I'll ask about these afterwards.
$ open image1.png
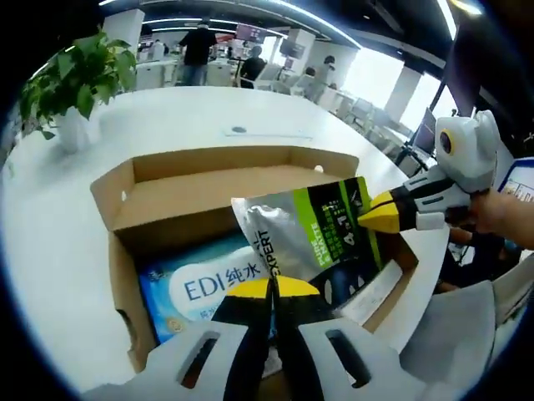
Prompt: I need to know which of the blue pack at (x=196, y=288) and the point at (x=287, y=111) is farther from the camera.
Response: point at (x=287, y=111)

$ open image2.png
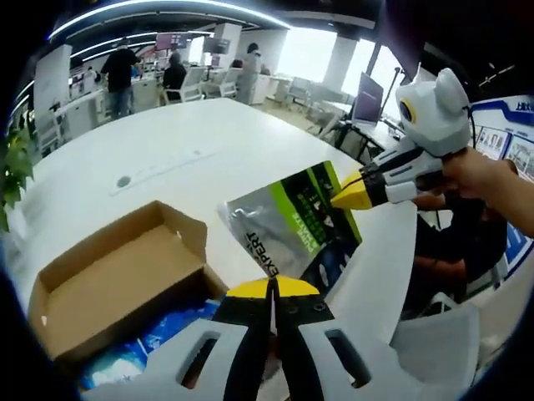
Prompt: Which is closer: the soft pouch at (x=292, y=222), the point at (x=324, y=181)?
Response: soft pouch at (x=292, y=222)

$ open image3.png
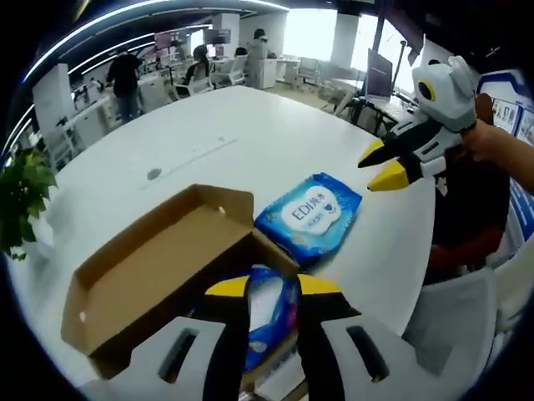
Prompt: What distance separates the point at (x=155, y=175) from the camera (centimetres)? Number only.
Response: 35.2

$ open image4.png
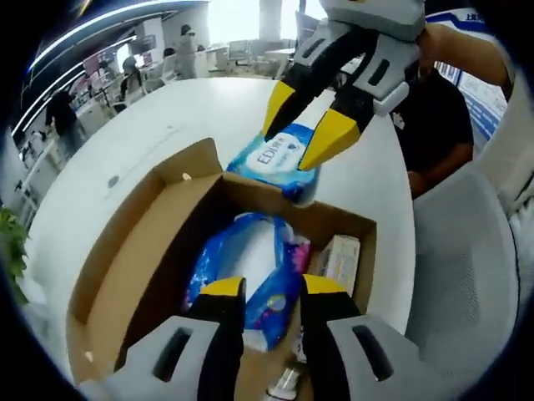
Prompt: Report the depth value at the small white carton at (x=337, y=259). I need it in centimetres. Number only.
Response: 14.1

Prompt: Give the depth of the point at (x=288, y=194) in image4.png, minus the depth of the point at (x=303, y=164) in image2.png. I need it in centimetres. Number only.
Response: -29.4

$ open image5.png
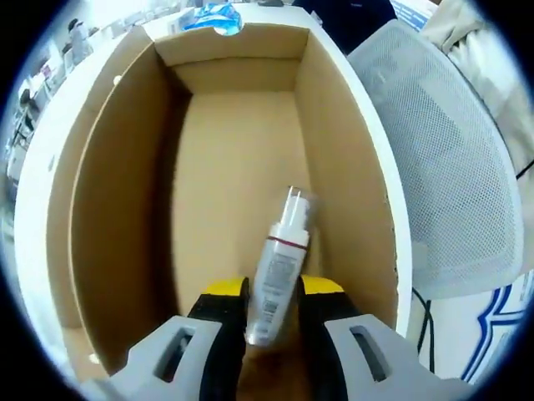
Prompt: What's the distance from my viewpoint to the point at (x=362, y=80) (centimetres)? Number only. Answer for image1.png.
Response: 391.7

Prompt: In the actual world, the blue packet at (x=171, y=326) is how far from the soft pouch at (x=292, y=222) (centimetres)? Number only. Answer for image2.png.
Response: 15.8

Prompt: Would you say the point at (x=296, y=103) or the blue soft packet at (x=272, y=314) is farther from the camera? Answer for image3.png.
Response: point at (x=296, y=103)

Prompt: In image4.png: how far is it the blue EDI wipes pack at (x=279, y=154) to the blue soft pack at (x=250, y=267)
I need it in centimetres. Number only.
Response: 17.5

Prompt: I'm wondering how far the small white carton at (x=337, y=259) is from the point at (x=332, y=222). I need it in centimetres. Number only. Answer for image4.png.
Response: 3.4

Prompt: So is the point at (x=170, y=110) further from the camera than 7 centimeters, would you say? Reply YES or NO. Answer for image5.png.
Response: YES

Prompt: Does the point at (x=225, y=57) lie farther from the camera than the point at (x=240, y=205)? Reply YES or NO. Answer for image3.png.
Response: YES

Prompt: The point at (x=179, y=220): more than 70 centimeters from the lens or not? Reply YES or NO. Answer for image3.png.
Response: NO

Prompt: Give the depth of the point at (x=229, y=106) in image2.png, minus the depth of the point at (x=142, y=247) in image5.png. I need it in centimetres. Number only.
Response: 70.9

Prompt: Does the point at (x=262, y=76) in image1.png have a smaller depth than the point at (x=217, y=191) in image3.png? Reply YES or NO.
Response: NO

